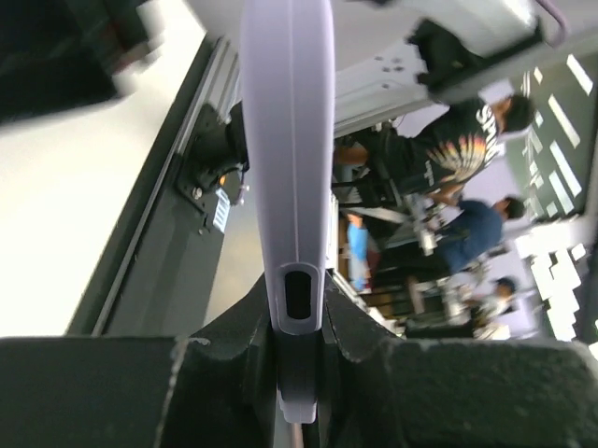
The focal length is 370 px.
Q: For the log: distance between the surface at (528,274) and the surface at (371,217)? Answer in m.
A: 2.11 metres
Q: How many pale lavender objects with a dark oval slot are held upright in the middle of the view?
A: One
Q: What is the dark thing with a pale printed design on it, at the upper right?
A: A person's T-shirt
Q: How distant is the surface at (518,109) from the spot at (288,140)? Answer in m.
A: 2.47 metres
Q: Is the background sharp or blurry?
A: Blurry
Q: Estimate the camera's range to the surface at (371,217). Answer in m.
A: 3.75 metres
